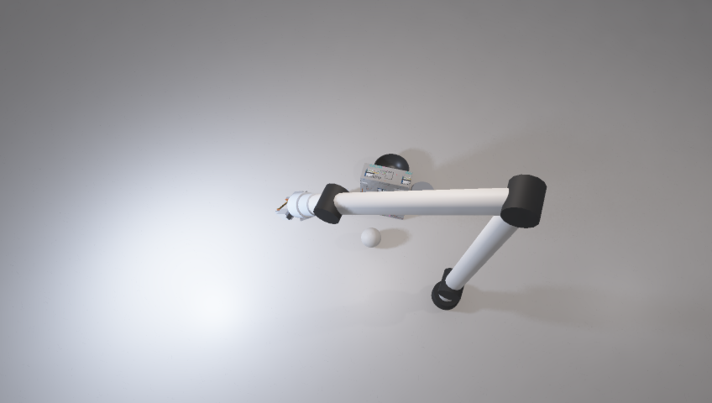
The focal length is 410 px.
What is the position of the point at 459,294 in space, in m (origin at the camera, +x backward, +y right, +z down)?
(-1.143, 0.290, 0.259)

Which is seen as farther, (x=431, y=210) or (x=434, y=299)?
(x=434, y=299)

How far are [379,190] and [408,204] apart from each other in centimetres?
46.6

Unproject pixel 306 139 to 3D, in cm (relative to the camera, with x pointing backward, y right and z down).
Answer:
(-160.0, -19.6, -24.2)

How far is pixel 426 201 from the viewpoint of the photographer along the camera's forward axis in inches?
31.63

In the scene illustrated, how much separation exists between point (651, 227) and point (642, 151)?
329mm

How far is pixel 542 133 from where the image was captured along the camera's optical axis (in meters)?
1.597

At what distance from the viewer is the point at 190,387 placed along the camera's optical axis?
3.840 feet

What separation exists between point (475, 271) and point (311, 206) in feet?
1.411

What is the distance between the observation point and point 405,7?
1.984 meters

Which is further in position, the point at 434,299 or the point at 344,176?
the point at 344,176

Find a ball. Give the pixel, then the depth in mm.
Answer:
[371, 238], 1321 mm

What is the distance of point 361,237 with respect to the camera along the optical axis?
1.348 metres

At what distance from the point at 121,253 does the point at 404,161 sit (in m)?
1.026

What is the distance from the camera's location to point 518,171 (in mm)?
1511

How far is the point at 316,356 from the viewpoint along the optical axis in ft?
3.957

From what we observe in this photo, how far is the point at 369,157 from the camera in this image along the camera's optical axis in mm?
1554
